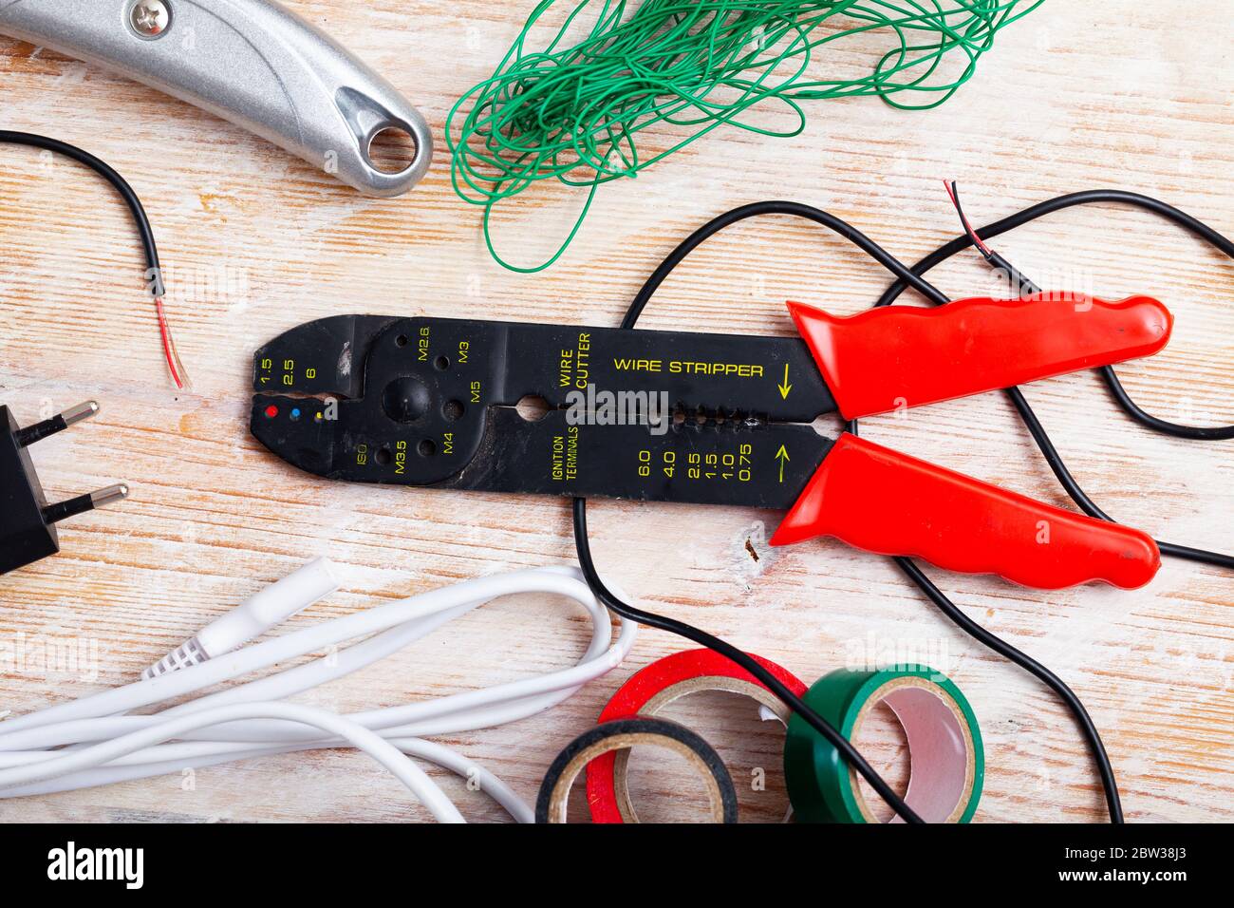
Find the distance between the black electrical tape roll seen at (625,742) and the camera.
25.5 cm
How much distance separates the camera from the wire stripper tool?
30.3 cm
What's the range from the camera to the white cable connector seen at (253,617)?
29.5 cm
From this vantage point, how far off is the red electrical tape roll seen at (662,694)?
27.3 cm
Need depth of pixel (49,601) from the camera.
30.9 cm
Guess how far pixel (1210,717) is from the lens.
30.8 cm
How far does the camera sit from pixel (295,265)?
31.3 cm
